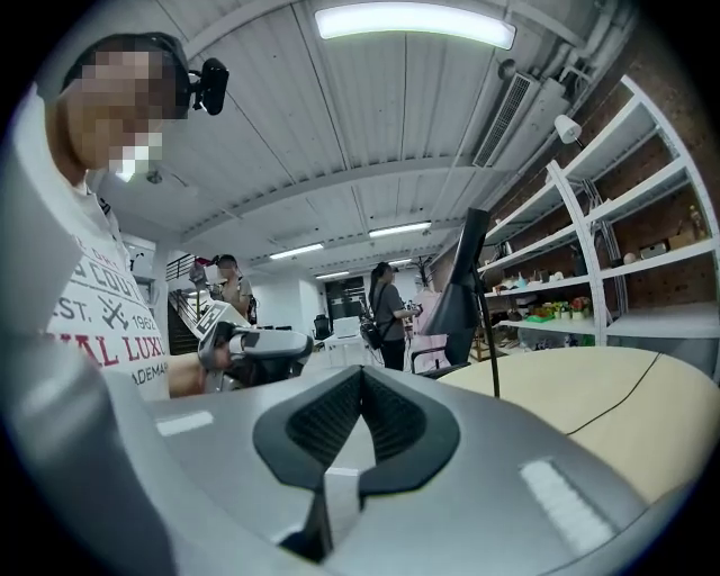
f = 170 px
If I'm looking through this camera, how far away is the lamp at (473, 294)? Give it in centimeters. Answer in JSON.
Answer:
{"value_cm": 31}
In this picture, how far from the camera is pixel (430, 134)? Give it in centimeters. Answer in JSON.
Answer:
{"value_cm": 147}
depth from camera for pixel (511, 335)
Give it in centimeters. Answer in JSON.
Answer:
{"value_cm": 207}
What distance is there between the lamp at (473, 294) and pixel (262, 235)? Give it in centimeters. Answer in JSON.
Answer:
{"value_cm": 381}
